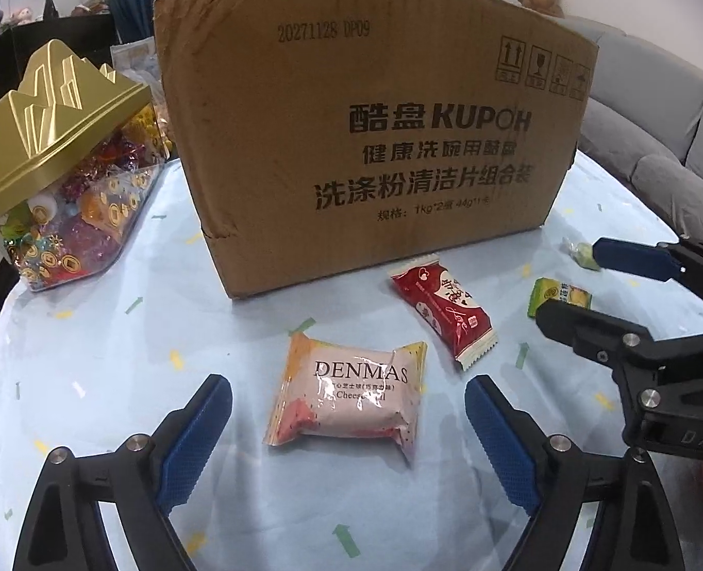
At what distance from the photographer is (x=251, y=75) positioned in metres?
0.087

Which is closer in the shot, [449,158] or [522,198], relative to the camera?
[449,158]

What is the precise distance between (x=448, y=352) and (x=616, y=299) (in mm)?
144

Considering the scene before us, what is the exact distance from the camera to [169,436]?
0.068 m

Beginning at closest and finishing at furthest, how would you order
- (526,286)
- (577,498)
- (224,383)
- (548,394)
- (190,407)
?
(577,498) → (190,407) → (224,383) → (548,394) → (526,286)

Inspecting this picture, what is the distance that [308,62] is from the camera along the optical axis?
0.295 feet

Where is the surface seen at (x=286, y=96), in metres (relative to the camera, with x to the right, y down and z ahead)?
(-0.023, -0.068, 0.097)

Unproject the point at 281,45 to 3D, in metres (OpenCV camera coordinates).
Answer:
(-0.023, -0.081, 0.082)

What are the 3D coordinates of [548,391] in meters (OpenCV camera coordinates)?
(0.097, 0.052, 0.128)

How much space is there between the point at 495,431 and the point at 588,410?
86 millimetres

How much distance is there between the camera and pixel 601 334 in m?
0.091

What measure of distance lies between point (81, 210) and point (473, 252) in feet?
0.892

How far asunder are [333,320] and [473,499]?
10.7cm

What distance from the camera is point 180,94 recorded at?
3.23 inches

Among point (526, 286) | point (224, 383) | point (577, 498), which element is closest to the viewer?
point (577, 498)

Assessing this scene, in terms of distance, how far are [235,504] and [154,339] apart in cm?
9.8

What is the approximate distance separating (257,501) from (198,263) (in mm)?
146

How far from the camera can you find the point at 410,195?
5.94 inches

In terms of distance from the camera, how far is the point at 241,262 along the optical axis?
145mm

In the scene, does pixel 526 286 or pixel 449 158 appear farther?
pixel 526 286

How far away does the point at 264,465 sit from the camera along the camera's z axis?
109 mm

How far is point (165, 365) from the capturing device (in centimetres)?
13.7
